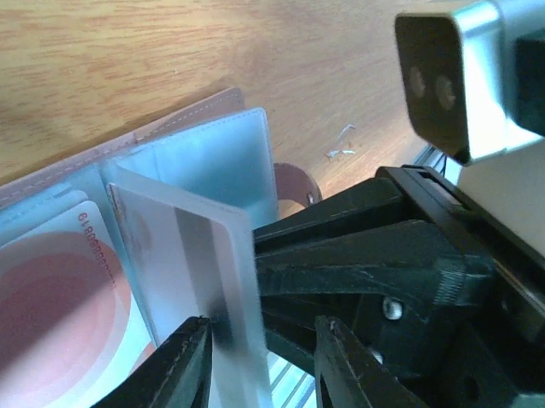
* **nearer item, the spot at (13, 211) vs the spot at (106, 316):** spot at (13, 211)
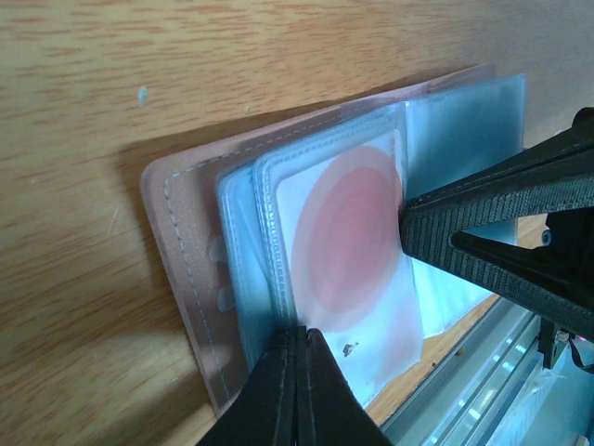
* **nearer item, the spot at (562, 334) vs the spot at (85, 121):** spot at (85, 121)
